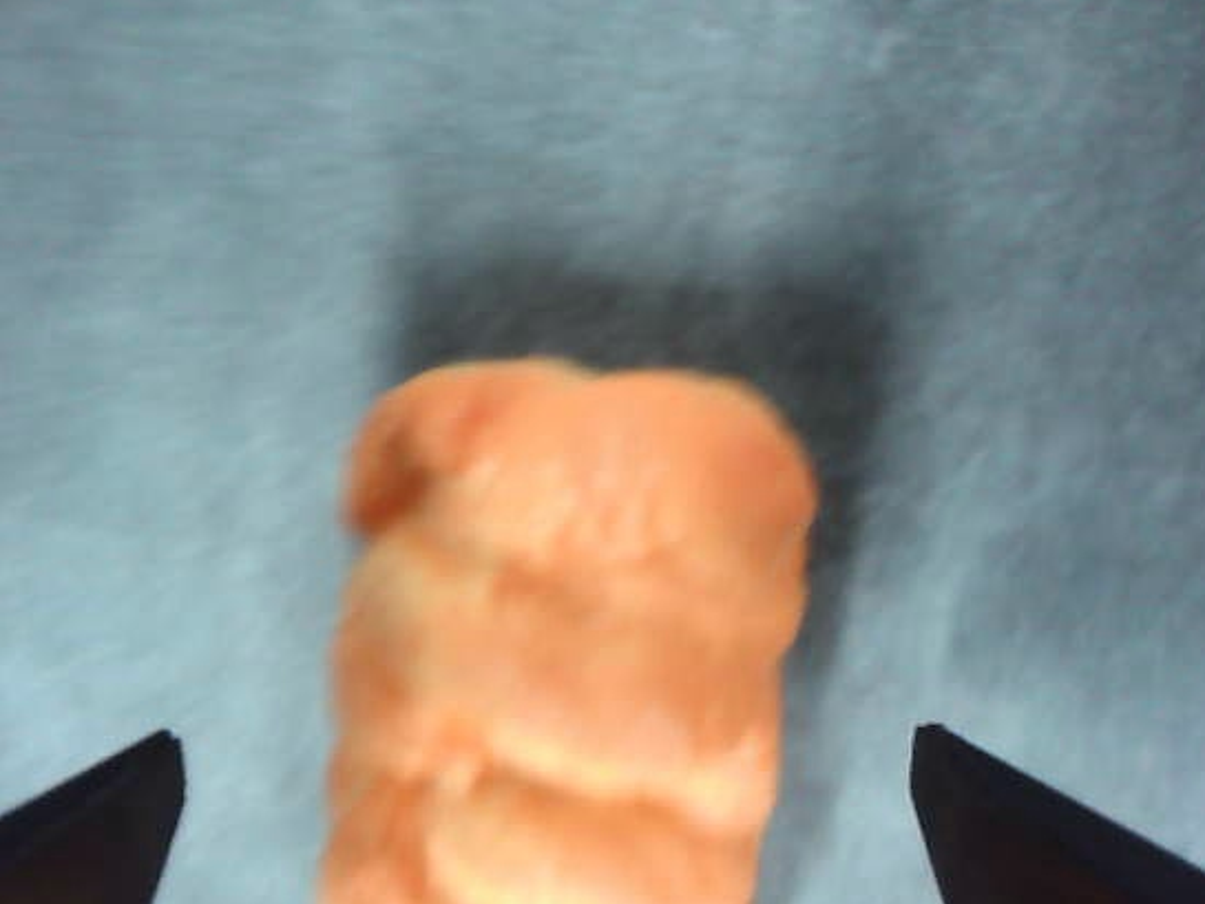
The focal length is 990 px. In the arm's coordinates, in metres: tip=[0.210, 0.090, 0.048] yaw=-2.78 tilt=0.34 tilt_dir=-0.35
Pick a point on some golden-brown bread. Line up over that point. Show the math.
Golden-brown bread: pixel (560, 723)
Going straight down, the gripper lands at: (554, 760)
Error right in the image ≈ 0.005 m
Error up in the image ≈ 0.011 m
Image right, in the arm's axes = (cos(yaw), sin(yaw)) = (cos(-2.78), sin(-2.78)) = (-0.935, -0.354)
Image up, in the arm's axes = (-sin(yaw), cos(yaw)) = (0.354, -0.935)
Move = error right × image right + error up × image up = 0.005 × (-0.935, -0.354) + 0.011 × (0.354, -0.935) = (-0.001, -0.012) m
New position = tip + move = (0.210, 0.090) + (-0.001, -0.012) = (0.209, 0.078) m
Distance to move = √((-0.001)² + (-0.012)²) = 0.012 m
Lined up already (within 0.02 m)? 0.012 < 0.02, so yes
